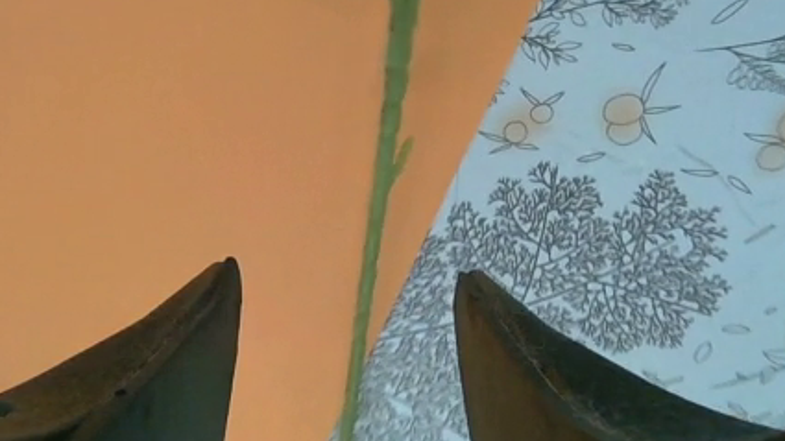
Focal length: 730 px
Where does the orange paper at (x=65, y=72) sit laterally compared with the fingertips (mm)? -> left 88
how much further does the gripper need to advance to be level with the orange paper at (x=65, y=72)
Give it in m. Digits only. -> 0.090
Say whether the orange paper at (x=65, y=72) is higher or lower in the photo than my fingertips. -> higher
